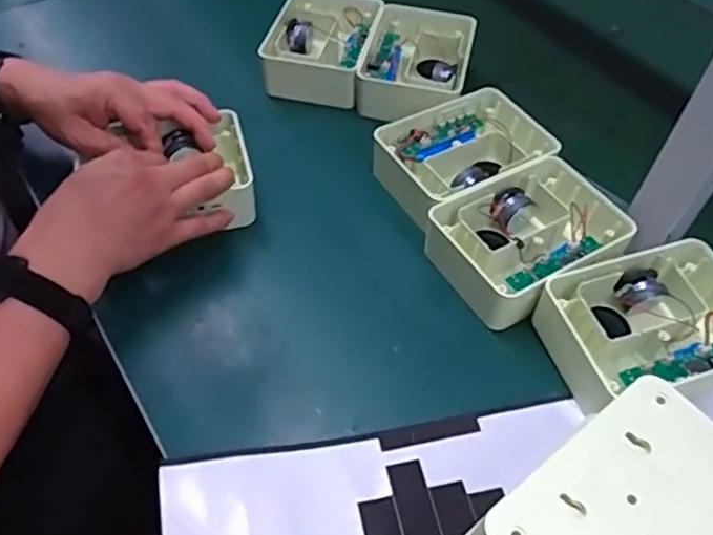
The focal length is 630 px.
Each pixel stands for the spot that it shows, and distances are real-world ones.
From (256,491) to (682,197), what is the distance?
0.374 m

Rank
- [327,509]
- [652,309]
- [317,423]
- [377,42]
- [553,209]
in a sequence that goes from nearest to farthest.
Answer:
[327,509] → [317,423] → [652,309] → [553,209] → [377,42]

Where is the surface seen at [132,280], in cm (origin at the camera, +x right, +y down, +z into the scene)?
(-18.2, 1.1, 51.4)

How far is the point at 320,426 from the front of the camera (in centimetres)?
44.9

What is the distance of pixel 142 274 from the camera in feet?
1.696

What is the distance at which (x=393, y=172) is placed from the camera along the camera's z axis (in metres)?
0.569

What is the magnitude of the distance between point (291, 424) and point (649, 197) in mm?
327

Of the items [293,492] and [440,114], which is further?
[440,114]

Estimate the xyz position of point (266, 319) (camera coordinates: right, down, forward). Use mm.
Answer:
(-72, 42, 505)

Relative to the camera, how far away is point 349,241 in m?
0.576

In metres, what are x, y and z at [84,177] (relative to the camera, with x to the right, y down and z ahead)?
(-0.194, -0.064, 0.452)

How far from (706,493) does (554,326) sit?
0.623 feet

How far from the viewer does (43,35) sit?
2.496ft

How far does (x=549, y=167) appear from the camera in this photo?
1.832ft

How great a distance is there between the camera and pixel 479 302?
1.683 feet

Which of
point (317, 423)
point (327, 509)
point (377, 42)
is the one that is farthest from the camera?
point (377, 42)

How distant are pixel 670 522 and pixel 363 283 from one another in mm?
298

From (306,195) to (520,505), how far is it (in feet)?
1.250

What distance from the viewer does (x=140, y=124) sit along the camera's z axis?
0.526m

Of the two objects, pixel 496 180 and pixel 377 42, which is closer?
pixel 496 180

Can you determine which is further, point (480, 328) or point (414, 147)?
point (414, 147)

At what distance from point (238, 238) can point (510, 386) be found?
0.263 meters

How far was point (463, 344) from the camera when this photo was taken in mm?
495
